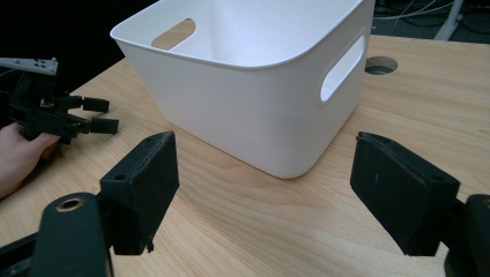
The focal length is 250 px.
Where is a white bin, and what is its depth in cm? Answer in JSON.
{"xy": [254, 84], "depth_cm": 17.3}
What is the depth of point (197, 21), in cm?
38.1
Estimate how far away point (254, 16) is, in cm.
35.8
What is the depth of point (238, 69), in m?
0.17
